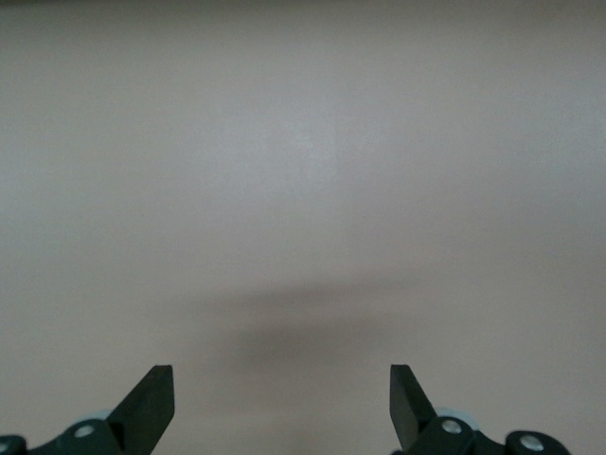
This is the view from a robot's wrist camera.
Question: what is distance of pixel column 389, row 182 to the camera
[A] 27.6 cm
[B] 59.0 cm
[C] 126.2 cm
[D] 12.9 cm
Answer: [B] 59.0 cm

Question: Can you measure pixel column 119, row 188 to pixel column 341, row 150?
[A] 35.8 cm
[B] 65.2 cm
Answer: [A] 35.8 cm

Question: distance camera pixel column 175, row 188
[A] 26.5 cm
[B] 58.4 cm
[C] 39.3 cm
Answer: [B] 58.4 cm

